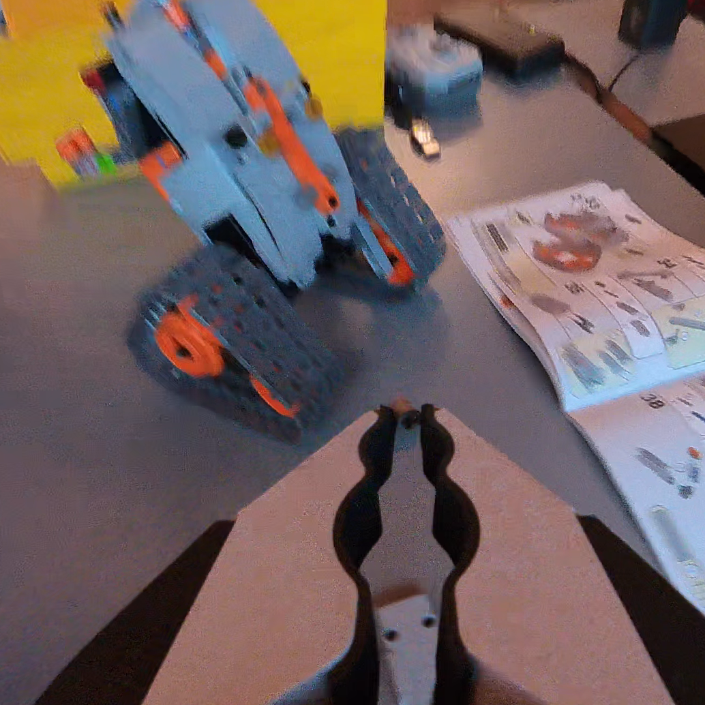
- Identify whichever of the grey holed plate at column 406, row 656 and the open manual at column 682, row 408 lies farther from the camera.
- The open manual.
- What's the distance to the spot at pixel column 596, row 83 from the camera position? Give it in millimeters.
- Approximately 521 mm.
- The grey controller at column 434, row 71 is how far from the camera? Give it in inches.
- Approximately 19.4 in.
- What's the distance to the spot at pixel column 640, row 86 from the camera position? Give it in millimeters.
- Approximately 517 mm.
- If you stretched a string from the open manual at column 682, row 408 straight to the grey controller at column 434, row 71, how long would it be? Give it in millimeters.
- Approximately 351 mm.
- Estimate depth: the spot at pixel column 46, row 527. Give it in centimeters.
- Approximately 26.7 cm.
